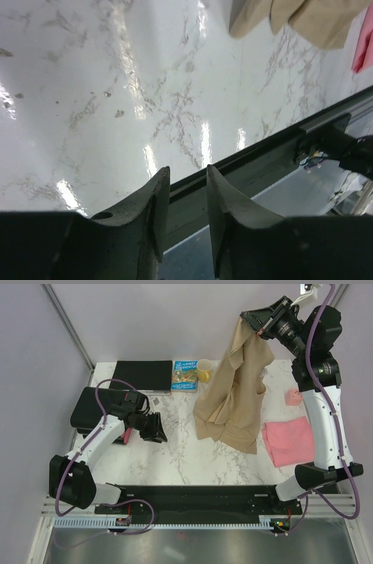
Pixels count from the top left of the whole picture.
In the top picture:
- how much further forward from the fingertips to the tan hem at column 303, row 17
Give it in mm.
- Roughly 249 mm ahead of the tips.
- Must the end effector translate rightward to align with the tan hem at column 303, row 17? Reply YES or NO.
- YES.
